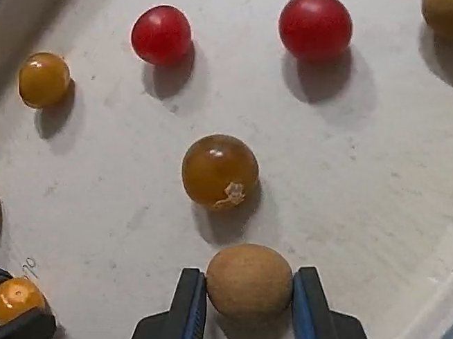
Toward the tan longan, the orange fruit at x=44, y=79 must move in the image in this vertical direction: down.
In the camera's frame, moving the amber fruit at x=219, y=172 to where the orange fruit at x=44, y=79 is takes 71mm left, 37mm up and 29mm forward.
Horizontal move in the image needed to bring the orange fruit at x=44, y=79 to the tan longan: right.
